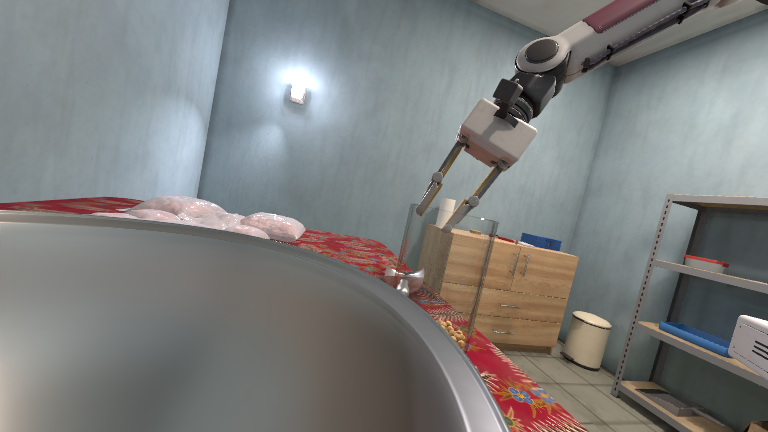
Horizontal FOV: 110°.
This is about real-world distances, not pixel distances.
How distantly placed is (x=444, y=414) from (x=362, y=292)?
0.209 feet

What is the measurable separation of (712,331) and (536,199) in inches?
52.78

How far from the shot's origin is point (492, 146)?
0.395 meters

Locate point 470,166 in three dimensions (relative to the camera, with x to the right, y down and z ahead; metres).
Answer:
(0.731, -0.418, 2.293)

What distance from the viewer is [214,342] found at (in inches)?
5.42

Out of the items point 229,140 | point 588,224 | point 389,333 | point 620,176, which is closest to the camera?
point 389,333

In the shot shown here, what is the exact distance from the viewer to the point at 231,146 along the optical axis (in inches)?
72.70

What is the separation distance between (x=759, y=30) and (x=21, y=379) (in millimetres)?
3212

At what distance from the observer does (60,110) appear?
0.793 metres

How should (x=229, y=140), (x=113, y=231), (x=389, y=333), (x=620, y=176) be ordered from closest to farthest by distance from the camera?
(x=389, y=333)
(x=113, y=231)
(x=229, y=140)
(x=620, y=176)

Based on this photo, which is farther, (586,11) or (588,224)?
(588,224)

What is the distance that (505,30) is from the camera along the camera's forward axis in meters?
2.225

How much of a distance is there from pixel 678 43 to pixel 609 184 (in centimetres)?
113.7

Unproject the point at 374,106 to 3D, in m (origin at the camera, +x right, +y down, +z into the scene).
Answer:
(-0.072, -0.825, 2.044)

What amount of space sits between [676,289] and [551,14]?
7.130 feet

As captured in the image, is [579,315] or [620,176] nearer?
[579,315]

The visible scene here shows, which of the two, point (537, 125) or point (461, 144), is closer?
point (461, 144)

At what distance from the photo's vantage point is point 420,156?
2.177 metres

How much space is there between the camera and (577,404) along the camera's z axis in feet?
5.255

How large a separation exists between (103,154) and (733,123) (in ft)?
11.020

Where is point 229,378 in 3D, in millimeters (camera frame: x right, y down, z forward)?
(-74, 78, 130)

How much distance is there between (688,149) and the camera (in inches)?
75.89

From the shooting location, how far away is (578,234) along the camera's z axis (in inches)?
101.96
